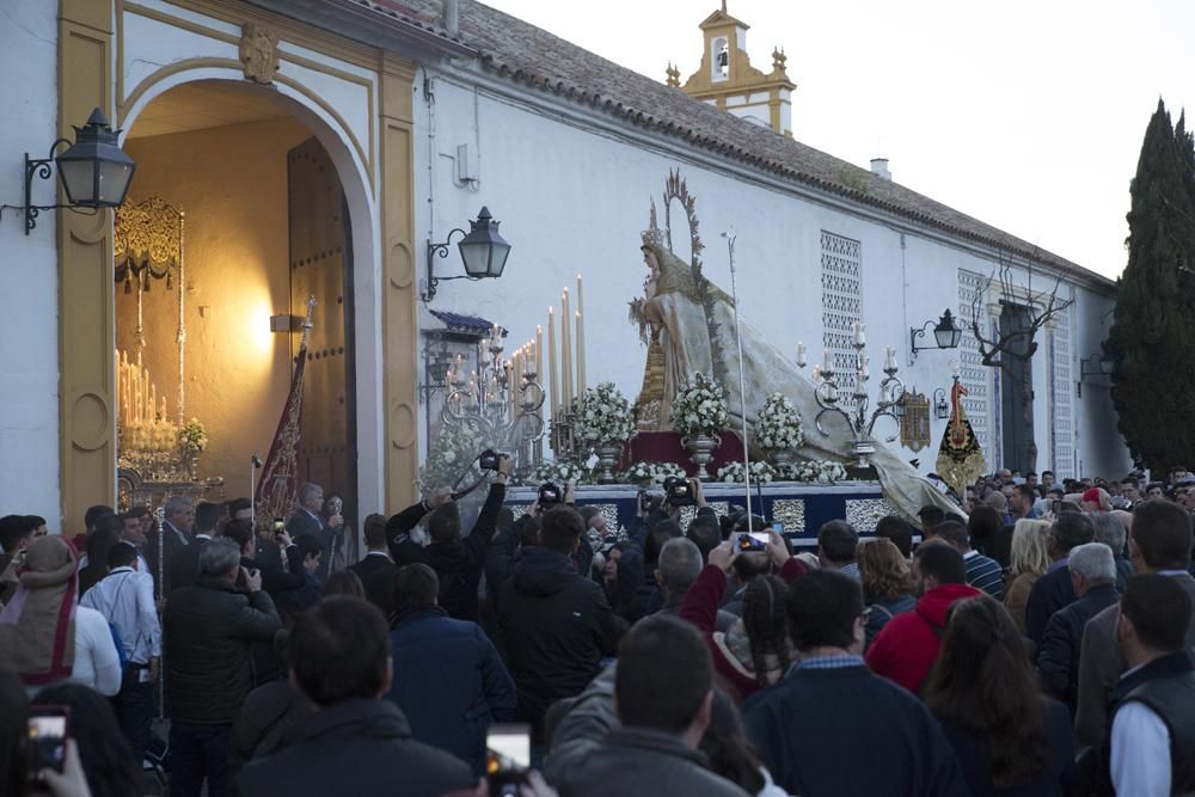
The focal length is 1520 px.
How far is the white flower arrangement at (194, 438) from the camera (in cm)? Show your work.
Opposite edges: (193, 418), (193, 457)
Physical size ≈ 38.2 cm
Size in the image = 457 - 418 = 39 px
Distance = focal length × physical size / size in the image = 1520 × 38.2 / 39 = 1488.8 cm
